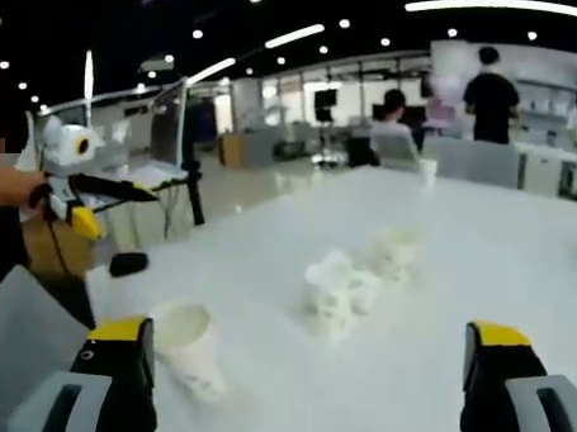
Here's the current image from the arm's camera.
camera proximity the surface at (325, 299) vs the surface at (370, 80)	the surface at (325, 299)
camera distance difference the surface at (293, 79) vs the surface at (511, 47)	3.30 metres
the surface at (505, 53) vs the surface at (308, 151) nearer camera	the surface at (505, 53)
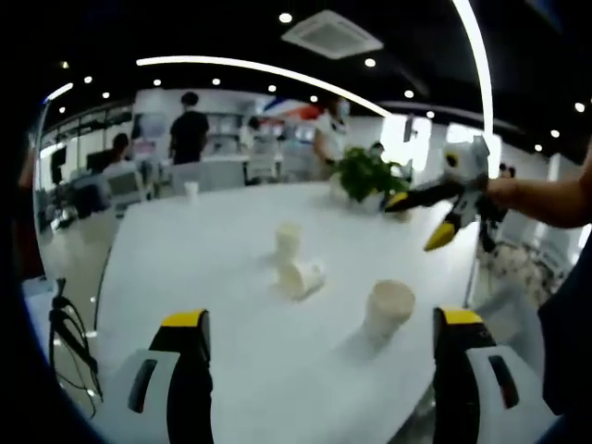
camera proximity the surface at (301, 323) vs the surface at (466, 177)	the surface at (466, 177)
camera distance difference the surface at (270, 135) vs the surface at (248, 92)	1.05 metres
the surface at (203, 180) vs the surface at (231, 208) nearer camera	the surface at (231, 208)
